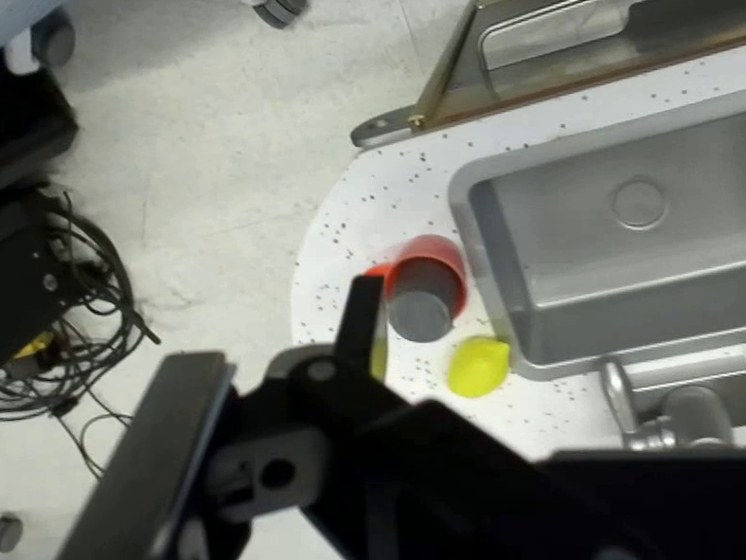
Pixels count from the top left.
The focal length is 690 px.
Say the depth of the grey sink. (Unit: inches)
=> 20.6 in
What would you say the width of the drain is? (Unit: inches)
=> 1.6 in
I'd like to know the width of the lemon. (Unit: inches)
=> 1.8 in
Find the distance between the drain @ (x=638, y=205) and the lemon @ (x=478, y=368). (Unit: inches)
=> 6.8 in
